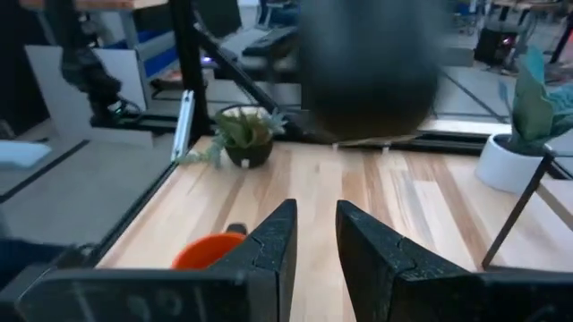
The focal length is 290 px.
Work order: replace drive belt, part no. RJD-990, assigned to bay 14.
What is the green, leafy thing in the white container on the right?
It is a potted plant with broad green leaves.

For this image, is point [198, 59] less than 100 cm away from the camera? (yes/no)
yes

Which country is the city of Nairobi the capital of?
Kenya

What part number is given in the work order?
RJD-990

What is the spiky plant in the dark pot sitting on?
The wooden tabletop.

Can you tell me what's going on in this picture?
A gripper's dark fingers point over a light wooden table with potted plants and an orange round object, while a large blurry dark object hangs in view and a cluttered workspace fills the background.

